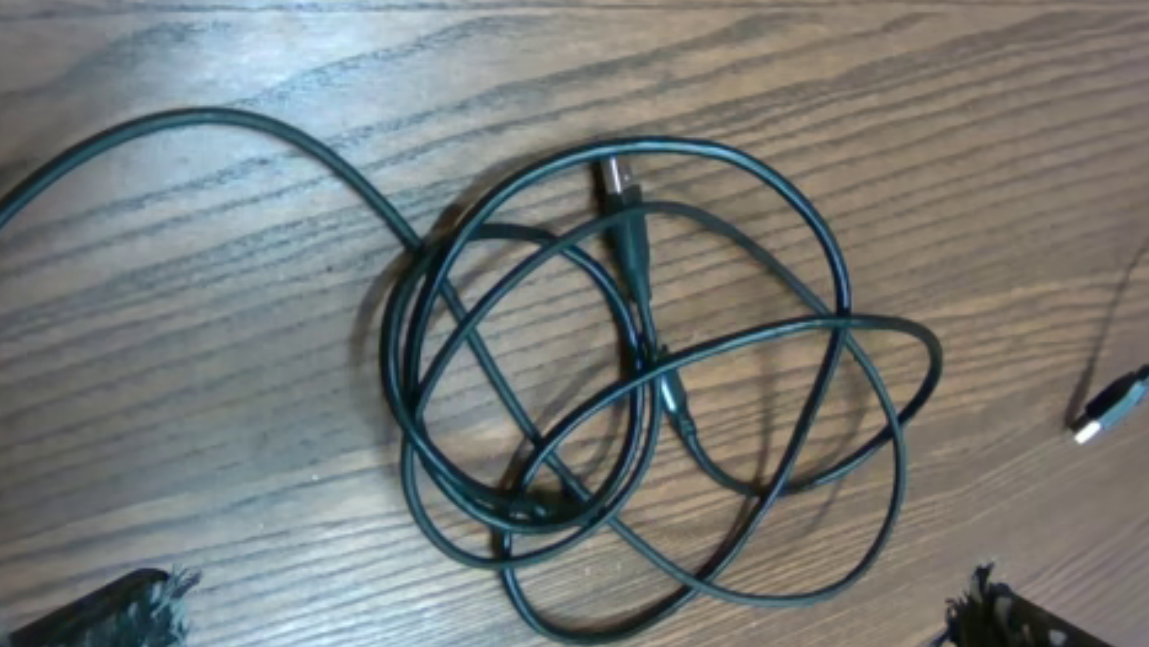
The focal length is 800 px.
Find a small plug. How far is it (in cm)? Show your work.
Position in the image: (1123, 394)
Edges: (1074, 435), (1145, 378)
Span in pixels = √((1145 − 1074)² + (435 − 378)²) = 91 px
Physical span ≈ 4.9 cm
Depth = focal length × physical span ÷ span in pixels = 800 × 4.9 ÷ 91 = 43.1 cm
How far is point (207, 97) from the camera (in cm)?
19.7
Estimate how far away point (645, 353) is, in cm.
26.8
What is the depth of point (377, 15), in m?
0.212
